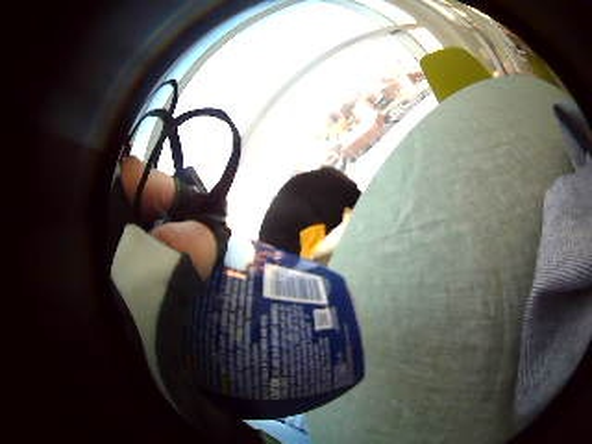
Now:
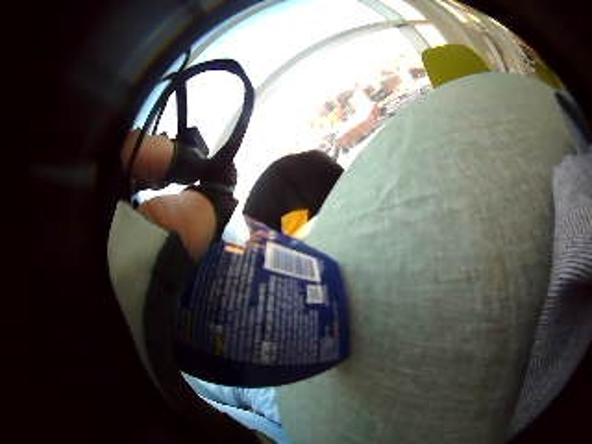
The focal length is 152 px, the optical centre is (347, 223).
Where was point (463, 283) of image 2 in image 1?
[467, 292]
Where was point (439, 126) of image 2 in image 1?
[446, 150]
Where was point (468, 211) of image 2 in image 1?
[472, 233]
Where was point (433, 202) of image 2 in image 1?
[444, 225]
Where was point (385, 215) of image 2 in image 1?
[405, 237]
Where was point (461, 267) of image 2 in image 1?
[466, 278]
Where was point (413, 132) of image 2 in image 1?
[423, 155]
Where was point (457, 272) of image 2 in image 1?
[463, 283]
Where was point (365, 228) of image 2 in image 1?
[387, 247]
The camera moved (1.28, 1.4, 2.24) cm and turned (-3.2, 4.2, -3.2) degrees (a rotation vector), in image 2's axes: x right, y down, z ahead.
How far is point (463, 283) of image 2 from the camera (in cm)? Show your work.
Match in image 1: (467, 292)
Lens distortion: too large to triangulate
Depth ~ 5.6 cm
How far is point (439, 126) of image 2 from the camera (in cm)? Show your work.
Match in image 1: (446, 150)
Lens distortion: too large to triangulate
Depth ~ 11.1 cm
